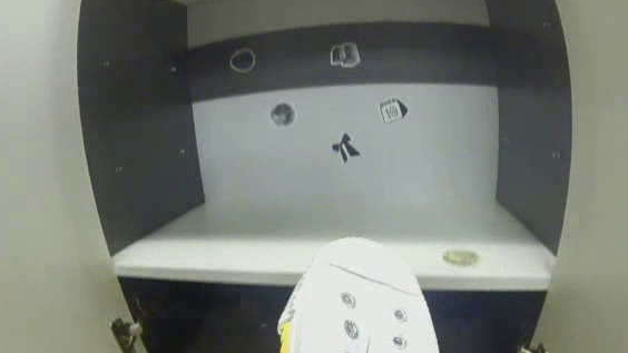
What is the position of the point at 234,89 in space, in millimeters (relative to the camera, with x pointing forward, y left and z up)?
(546, 123, 162)

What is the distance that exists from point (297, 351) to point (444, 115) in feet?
1.512

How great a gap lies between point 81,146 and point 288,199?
0.332 meters

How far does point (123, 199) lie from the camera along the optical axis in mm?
379

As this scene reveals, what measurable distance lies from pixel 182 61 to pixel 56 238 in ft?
1.231

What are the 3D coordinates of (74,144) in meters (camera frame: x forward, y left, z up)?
(0.303, 0.239, 0.054)

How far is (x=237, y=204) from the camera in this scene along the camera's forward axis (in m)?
0.580

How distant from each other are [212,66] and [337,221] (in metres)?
0.347

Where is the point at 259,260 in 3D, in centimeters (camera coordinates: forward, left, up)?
(33.1, 5.2, -9.0)

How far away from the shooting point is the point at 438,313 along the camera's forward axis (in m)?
0.503

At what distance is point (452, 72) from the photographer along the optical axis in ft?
1.589

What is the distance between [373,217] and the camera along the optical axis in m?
0.466

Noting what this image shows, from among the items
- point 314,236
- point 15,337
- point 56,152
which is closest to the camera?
point 15,337

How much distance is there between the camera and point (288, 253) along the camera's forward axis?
0.345 meters

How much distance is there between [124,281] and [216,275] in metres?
0.138

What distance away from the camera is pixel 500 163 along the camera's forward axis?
487mm

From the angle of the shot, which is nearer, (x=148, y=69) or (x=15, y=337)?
(x=15, y=337)

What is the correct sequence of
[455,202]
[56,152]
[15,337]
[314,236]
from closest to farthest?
[15,337] < [56,152] < [314,236] < [455,202]

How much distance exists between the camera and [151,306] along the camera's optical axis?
1.289 ft

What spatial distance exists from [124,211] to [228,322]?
27.3cm

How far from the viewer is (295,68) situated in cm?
52.4

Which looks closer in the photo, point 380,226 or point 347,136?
point 380,226
